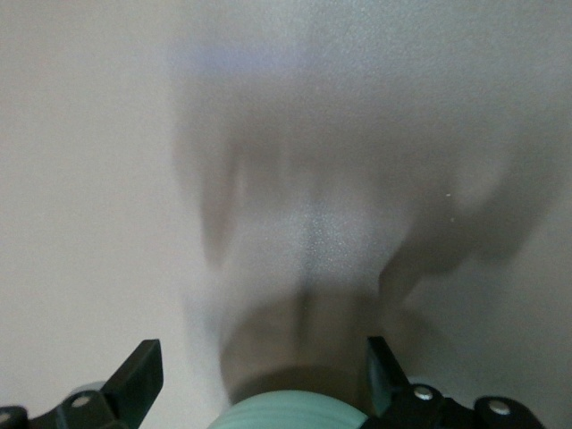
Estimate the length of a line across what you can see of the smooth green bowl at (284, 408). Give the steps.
Actual size ~ 6.2 cm
Edge pixels: (229, 409), (357, 409)
Size in the image = 357 - 229 = 128 px
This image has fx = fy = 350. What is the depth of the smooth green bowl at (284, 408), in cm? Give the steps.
Distance = focal length * actual size / size in the image = 350 * 6.2 / 128 = 17.0 cm
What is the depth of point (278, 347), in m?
0.19
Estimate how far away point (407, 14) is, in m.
0.12
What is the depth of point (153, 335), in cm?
20.6
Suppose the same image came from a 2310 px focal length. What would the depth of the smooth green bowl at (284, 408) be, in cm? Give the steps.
Distance = focal length * actual size / size in the image = 2310 * 6.2 / 128 = 111.9 cm
